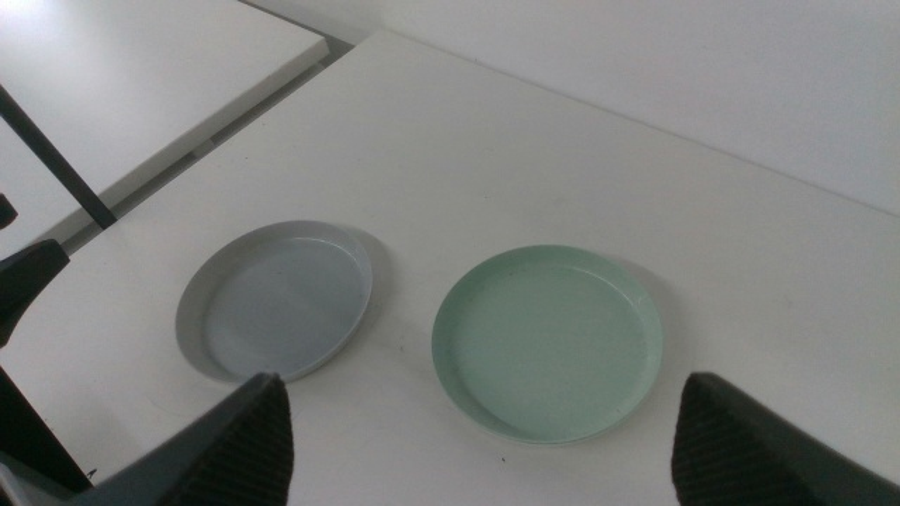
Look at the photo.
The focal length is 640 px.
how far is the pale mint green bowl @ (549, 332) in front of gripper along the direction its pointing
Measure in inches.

14.8

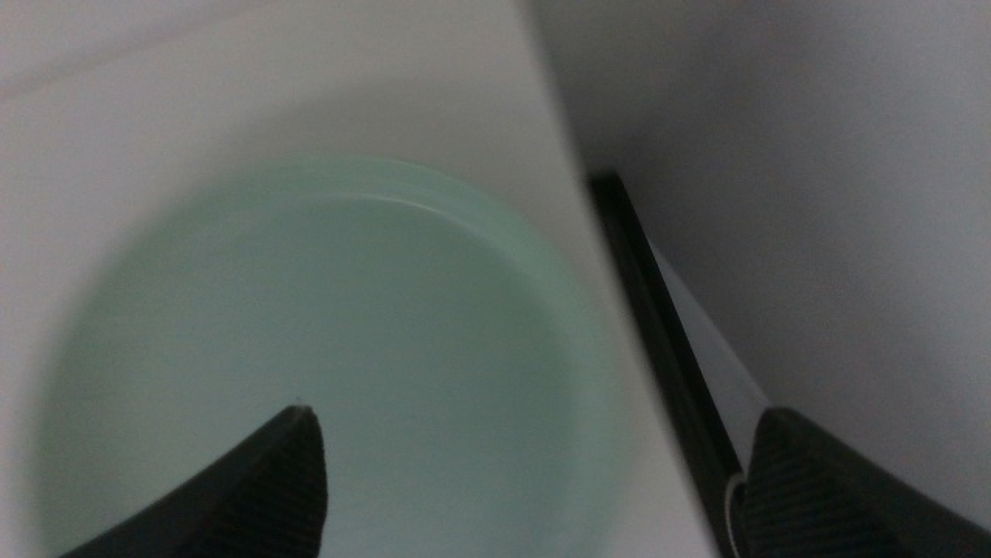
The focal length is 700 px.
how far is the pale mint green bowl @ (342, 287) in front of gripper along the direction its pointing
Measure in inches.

4.9

